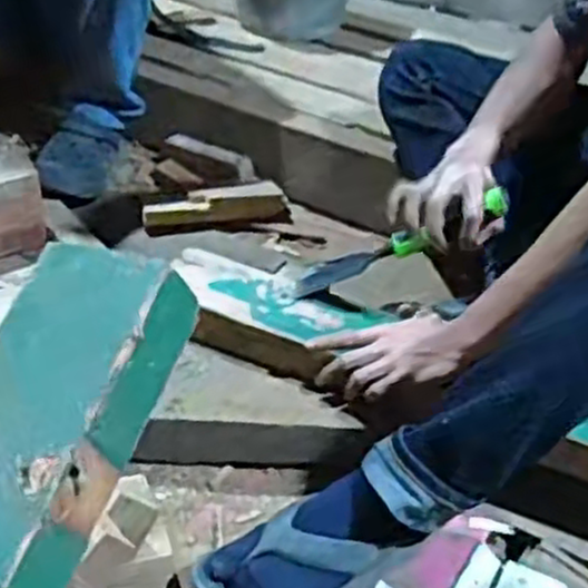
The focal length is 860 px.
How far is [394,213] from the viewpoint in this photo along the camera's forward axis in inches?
36.37

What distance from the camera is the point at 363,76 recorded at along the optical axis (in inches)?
59.12

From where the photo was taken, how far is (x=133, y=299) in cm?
53.2

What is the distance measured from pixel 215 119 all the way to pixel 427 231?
58.5 centimetres

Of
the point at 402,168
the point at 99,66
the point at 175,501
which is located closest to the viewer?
the point at 175,501

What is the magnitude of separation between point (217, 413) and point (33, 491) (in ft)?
1.48

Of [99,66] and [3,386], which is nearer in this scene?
[3,386]

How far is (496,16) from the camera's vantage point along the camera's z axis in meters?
1.96

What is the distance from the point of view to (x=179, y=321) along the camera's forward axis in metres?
0.56

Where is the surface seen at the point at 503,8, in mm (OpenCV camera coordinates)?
(436, -587, 1947)

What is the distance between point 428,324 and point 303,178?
473 millimetres

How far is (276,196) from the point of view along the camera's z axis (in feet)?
4.44

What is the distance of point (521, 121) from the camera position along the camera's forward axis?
1044mm

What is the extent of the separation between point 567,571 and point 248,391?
1.324ft

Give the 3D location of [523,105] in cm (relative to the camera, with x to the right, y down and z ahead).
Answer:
(26.1, -21.0, 104.6)

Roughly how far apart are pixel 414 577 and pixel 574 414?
0.825 feet

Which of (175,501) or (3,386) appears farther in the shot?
(175,501)

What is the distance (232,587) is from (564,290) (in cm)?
40.7

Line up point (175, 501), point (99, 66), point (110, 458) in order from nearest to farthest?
1. point (110, 458)
2. point (175, 501)
3. point (99, 66)

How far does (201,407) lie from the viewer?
3.030ft

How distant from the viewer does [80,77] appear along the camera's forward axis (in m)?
1.41

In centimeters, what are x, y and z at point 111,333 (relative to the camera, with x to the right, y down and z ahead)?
(-11.1, 2.5, 51.6)
